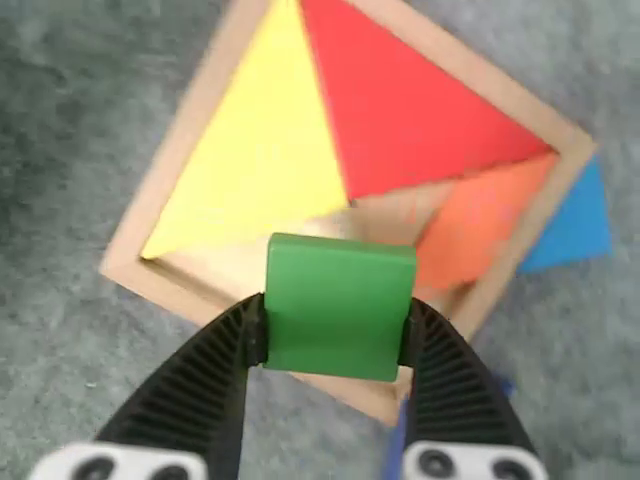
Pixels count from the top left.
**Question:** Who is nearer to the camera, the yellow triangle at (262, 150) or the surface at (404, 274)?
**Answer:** the surface at (404, 274)

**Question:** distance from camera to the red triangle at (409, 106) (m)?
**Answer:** 0.14 m

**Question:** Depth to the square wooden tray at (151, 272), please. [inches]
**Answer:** 6 in

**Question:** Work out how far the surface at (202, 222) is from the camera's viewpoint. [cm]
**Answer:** 15 cm

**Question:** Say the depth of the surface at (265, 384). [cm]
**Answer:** 17 cm

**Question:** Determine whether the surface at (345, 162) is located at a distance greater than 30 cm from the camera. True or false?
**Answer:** false

